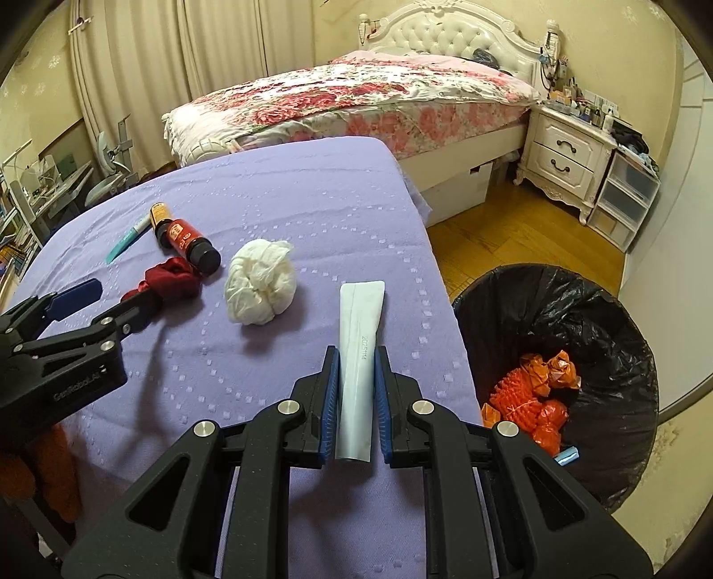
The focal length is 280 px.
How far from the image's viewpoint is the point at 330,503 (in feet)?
0.282

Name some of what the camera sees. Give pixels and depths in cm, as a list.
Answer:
- bin [557,311]: 24.7 cm
- flat white tube [358,356]: 12.1 cm
- crumpled white tissue [260,287]: 13.0 cm
- white nightstand [566,155]: 105.3 cm

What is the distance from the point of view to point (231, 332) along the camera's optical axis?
0.470ft

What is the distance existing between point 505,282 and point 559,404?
0.164 meters

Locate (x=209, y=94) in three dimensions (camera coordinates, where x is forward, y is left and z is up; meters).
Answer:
(1.250, 0.950, 1.241)

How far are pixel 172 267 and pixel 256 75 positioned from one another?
296.8 centimetres

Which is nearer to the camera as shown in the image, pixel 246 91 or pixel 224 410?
pixel 224 410

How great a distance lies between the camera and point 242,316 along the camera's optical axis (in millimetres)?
131

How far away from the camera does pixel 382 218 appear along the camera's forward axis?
0.199 m

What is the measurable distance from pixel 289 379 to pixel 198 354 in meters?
0.059

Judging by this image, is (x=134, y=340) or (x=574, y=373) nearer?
(x=134, y=340)

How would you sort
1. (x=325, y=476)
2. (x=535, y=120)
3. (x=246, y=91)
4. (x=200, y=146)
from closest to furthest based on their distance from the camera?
(x=325, y=476)
(x=200, y=146)
(x=246, y=91)
(x=535, y=120)

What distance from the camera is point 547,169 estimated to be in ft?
3.914

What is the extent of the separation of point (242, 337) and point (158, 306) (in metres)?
0.067

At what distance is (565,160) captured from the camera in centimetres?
107.3

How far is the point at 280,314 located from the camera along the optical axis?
0.490ft

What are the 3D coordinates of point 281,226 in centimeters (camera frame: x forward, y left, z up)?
(20.3, 5.8, 4.7)

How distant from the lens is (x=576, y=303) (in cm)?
23.8
